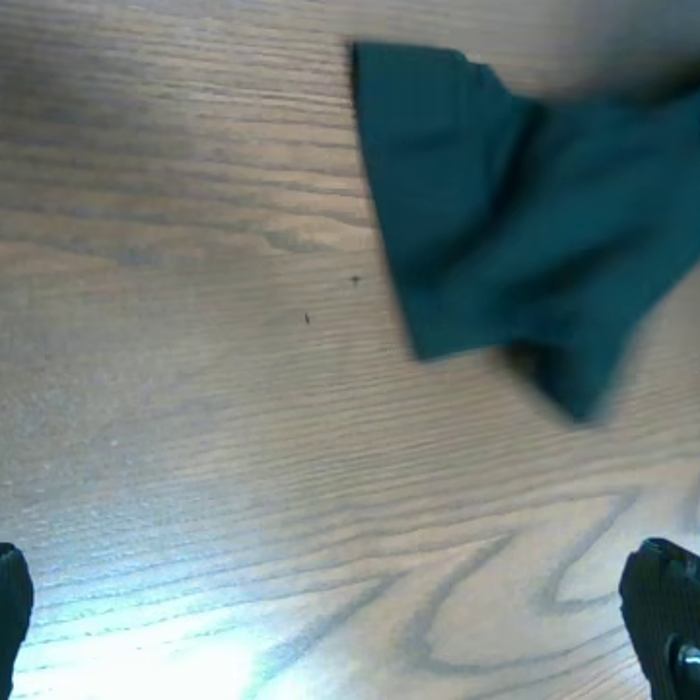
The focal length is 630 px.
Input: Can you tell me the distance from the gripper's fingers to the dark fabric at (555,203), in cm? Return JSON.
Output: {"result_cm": 36.8}
